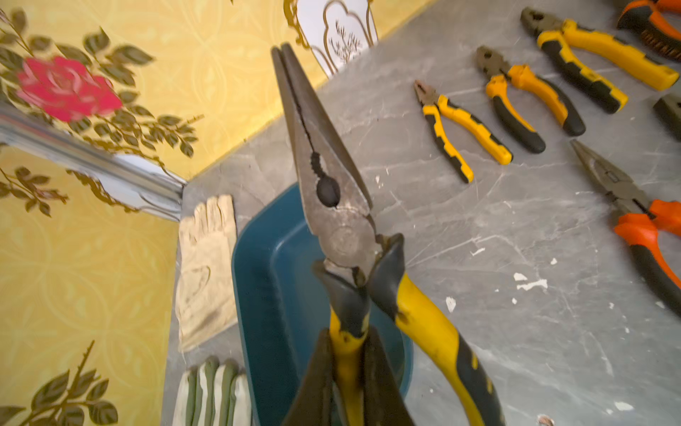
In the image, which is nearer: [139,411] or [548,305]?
[548,305]

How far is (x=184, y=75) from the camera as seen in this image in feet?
1.42

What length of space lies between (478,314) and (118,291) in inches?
22.78

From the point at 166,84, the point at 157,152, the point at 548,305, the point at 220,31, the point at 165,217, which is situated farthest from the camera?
the point at 165,217

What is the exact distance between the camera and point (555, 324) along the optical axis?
0.20m

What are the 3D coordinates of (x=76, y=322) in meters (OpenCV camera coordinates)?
(-0.417, 0.170, 0.370)

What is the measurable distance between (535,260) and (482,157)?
0.382 ft

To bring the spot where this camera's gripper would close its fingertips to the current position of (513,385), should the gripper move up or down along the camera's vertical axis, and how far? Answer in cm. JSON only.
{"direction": "down", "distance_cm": 9.0}

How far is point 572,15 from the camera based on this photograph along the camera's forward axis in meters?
0.29

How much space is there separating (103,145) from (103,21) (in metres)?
0.23

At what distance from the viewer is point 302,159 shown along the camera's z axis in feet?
0.24

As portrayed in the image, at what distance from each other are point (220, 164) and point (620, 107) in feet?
2.08

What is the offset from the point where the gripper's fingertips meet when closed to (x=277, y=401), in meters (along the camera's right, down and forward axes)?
(-0.068, 0.141, 0.153)

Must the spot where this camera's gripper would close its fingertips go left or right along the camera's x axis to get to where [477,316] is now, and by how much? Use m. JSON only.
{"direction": "right", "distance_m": 0.128}

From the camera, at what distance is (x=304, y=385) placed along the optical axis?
0.07 meters

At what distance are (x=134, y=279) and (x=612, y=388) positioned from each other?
2.199 feet

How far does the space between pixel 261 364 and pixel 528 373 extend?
25.1 cm

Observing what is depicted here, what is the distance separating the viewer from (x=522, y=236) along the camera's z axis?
0.23 m

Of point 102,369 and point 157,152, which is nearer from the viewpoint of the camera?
point 102,369

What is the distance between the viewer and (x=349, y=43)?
47.0 centimetres

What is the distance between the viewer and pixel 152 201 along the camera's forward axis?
562mm

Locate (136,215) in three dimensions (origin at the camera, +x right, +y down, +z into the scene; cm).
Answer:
(-45.2, 2.0, 52.0)

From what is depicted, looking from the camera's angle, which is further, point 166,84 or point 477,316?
point 166,84

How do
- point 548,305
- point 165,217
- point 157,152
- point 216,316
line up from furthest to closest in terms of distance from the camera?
1. point 165,217
2. point 157,152
3. point 216,316
4. point 548,305

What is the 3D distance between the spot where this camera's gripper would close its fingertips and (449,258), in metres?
0.20

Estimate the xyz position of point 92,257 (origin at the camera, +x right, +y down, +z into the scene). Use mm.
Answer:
(-447, 86, 423)

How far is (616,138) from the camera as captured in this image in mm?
227
